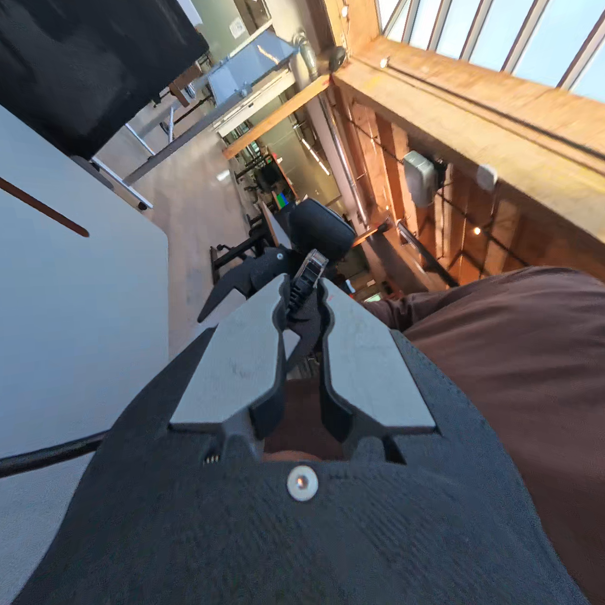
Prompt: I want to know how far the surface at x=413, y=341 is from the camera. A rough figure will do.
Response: 14 inches

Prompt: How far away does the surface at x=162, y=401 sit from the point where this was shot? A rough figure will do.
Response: 3 inches

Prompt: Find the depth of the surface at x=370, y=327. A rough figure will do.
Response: 4 inches

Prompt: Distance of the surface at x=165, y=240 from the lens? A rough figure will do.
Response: 24 inches

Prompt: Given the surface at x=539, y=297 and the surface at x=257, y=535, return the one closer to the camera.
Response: the surface at x=257, y=535

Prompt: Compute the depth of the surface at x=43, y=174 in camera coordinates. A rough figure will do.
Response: 16 inches

